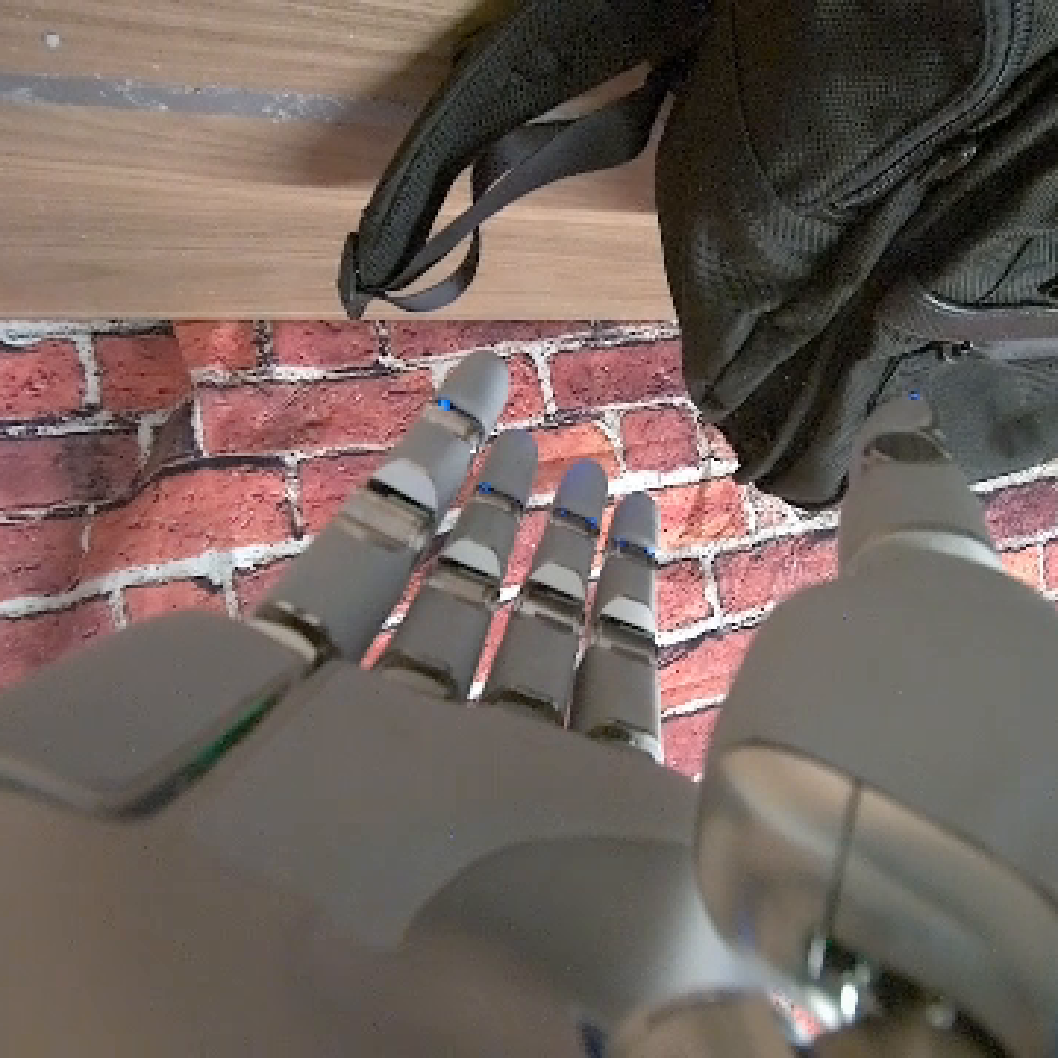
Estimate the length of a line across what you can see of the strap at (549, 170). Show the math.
Actual size ~ 18.5 cm
Endpoints: (346, 305), (669, 92)
Size in pixels = sqrt((669 - 346)**2 + (305 - 92)**2) = 387 px
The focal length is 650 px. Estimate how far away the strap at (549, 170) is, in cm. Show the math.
Distance from the camera = focal length * actual size / size in pixels = 650 * 18.5 / 387 = 31.1 cm
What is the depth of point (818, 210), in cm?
22.0
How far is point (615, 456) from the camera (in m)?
0.620
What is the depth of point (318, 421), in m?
0.541
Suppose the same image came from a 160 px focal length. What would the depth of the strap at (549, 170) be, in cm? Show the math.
Distance from the camera = focal length * actual size / size in pixels = 160 * 18.5 / 387 = 7.6 cm
